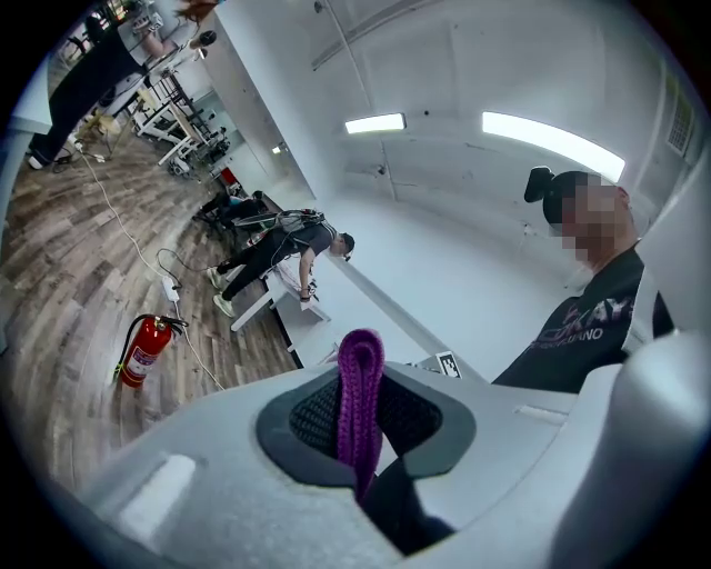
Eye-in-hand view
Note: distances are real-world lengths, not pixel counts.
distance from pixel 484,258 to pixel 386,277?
That's roughly 1.29 meters.
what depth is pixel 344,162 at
Roughly 3.52 meters from the viewpoint.
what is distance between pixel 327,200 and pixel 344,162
Best guess: 1.01 meters.
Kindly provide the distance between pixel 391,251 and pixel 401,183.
About 1.39 meters.
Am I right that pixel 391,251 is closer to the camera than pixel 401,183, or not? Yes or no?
Yes.
